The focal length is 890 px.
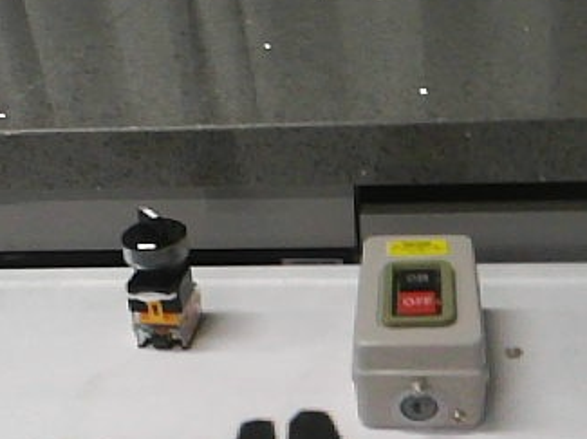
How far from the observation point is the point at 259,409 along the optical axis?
0.428m

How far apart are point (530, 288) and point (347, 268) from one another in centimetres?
10.7

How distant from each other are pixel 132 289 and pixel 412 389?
156 millimetres

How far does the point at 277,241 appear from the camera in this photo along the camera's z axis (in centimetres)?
54.8

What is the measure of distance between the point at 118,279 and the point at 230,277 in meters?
0.070

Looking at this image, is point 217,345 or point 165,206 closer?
point 217,345

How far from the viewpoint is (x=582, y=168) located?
1.602 ft

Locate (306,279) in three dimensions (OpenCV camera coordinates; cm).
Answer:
(0.8, 3.6, 53.1)

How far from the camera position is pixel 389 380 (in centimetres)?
39.1

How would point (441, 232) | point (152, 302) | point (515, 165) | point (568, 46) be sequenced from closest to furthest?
point (152, 302)
point (515, 165)
point (441, 232)
point (568, 46)

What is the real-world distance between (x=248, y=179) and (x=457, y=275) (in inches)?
5.77

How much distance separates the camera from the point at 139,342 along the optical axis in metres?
0.479

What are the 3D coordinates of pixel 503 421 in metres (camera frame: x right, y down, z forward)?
(0.095, 0.092, 0.406)

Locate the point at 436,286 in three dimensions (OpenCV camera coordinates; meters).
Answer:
(0.067, 0.031, 0.418)

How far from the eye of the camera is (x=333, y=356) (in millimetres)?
460

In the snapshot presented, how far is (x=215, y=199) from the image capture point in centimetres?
53.5

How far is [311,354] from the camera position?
18.26 inches

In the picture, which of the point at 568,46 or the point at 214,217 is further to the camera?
the point at 568,46

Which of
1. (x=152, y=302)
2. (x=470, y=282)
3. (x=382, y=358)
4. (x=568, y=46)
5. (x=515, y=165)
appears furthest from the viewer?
(x=568, y=46)

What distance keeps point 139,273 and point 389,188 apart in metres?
0.157

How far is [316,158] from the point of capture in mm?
506

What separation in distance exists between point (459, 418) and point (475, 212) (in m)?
0.161

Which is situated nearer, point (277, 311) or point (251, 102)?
point (277, 311)
